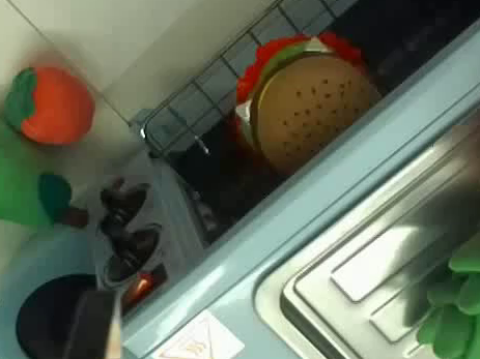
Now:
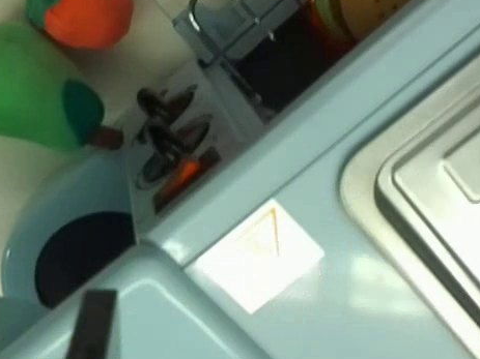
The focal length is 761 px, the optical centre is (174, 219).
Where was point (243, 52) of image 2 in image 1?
[182, 147]
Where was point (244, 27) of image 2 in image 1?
[181, 131]
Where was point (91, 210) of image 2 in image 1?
[64, 273]
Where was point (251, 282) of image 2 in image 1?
out of view
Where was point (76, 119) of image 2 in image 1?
[48, 204]
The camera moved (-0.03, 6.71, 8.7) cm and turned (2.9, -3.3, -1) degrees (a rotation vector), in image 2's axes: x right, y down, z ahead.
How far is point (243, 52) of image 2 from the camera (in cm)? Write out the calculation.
Match in image 1: (182, 147)
Lens distortion: small
Without the rotation = (182, 147) rotated by (-2.9, 3.3, 1) degrees = (227, 186)
Parallax in y = 186 - 52 = 134 px
Pixels from centre = 186 - 219 = -33 px
Depth = (focal length × move down - pixels from centre × move ahead) / parallax = (761 × 6.71 - (-33) × 8.7) / 134 = (5106.31 - (-287.1)) / 134 = 5393.41 / 134 = 40.2 cm
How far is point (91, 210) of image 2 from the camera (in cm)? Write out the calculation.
Match in image 1: (64, 273)
Lens distortion: small
Without the rotation = (64, 273) rotated by (-2.9, 3.3, 1) degrees = (107, 310)
Parallax in y = 310 - 210 = 100 px
Pixels from centre = 310 - 219 = 91 px
Depth = (focal length × move down - pixels from centre × move ahead) / parallax = (761 × 6.71 - 91 × 8.7) / 100 = (5106.31 - 791.7) / 100 = 4314.61 / 100 = 43.1 cm
